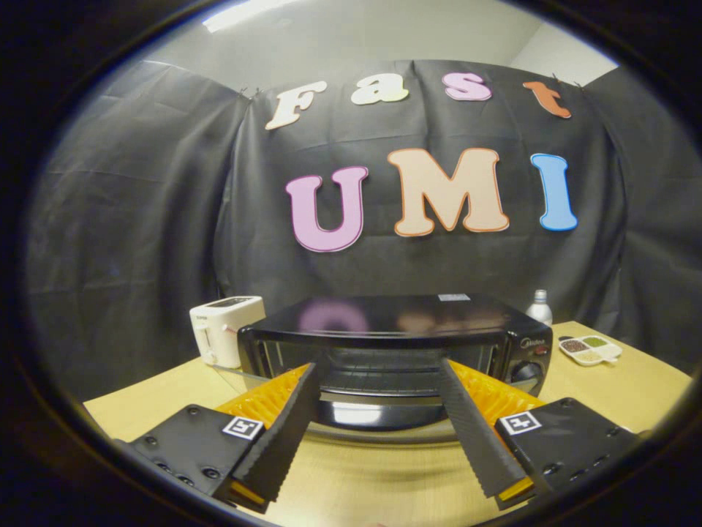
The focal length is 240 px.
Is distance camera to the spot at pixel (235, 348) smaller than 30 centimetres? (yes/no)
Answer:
No.
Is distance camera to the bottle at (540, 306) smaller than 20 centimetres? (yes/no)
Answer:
No.
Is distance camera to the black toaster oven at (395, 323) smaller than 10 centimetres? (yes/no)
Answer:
No.
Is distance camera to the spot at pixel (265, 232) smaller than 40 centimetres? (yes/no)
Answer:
No.
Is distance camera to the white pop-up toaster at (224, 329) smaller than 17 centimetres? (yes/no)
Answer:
No.
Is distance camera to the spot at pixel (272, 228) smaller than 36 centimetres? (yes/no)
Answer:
No.
